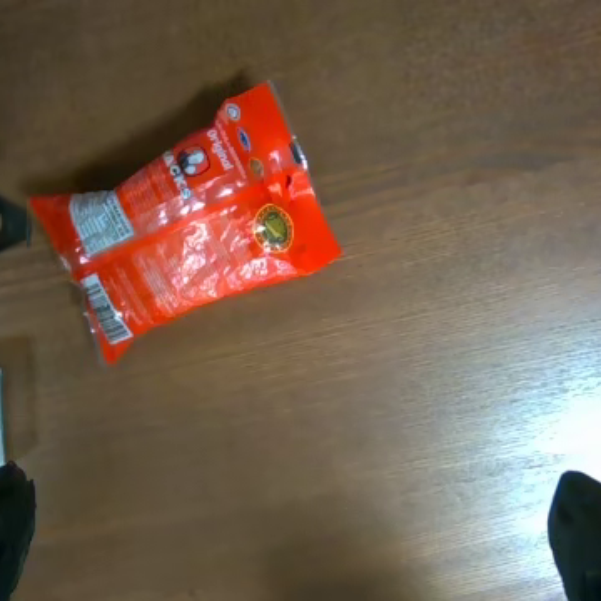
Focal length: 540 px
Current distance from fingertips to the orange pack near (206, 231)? about 9.3 inches
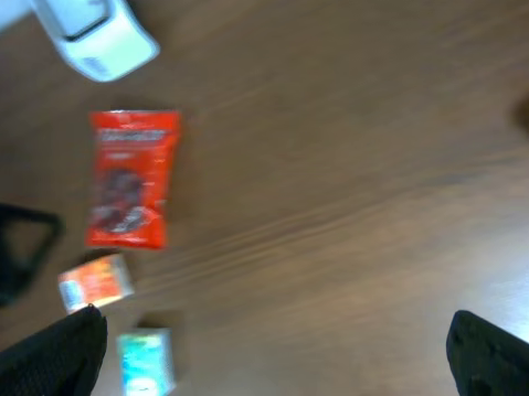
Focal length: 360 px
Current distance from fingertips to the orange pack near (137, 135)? about 15.0 inches
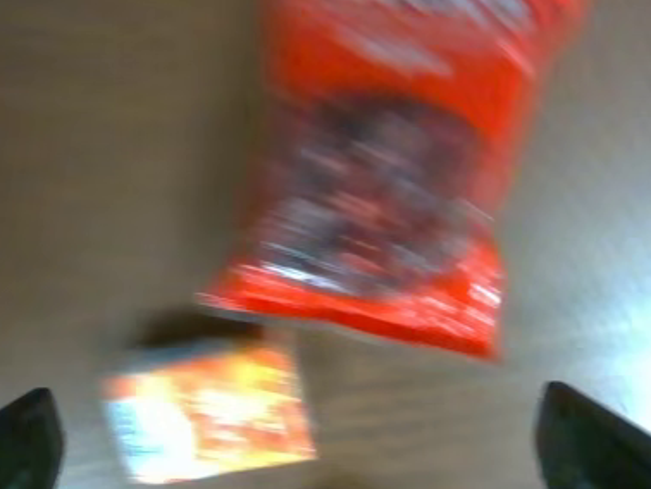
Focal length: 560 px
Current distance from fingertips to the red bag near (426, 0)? about 6.3 inches
